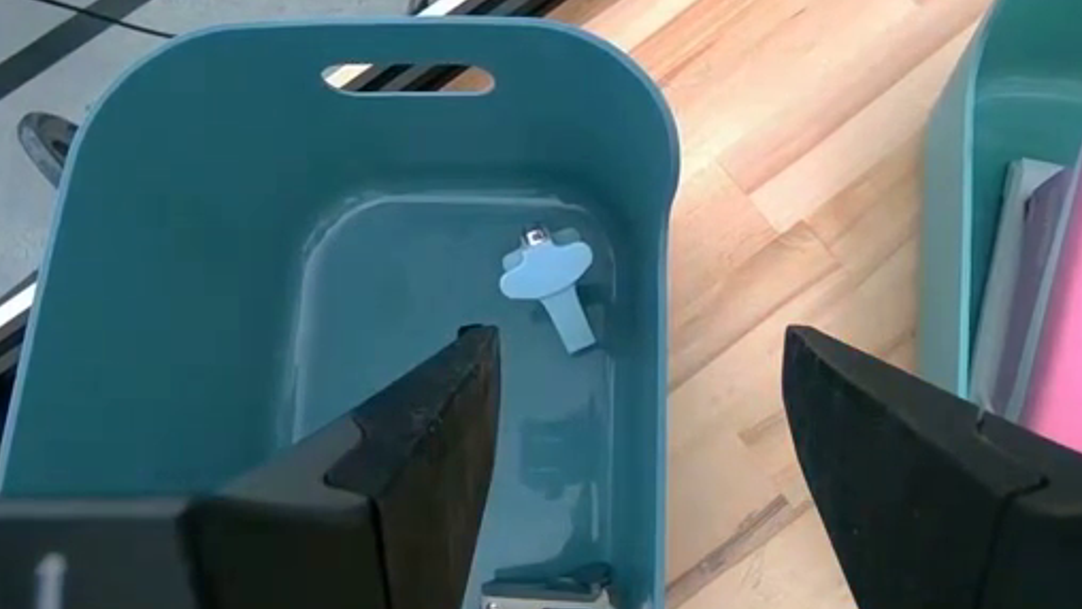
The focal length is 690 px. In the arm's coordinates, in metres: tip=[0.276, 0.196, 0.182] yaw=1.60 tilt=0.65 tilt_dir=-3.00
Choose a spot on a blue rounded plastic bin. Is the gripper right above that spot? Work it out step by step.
Blue rounded plastic bin: at (292, 216)
Where the gripper would land: (648, 407)
Error right in the image ≈ -0.153 m
Error up in the image ≈ 0.085 m
Image right, in the arm's axes = (cos(yaw), sin(yaw)) = (cos(1.60), sin(1.60)) = (-0.029, 1.000)
Image up, in the arm's axes = (-sin(yaw), cos(yaw)) = (-1.000, -0.029)
Move = error right · image right + error up · image up = -0.153 · (-0.029, 1.000) + 0.085 · (-1.000, -0.029) = (-0.081, -0.155) m
New position = tip + move = (0.276, 0.196) + (-0.081, -0.155) = (0.195, 0.041) m
Distance to move = √((-0.081)² + (-0.155)²) = 0.175 m
Lined up (within 0.02 m)? 0.175 ≥ 0.02, so no
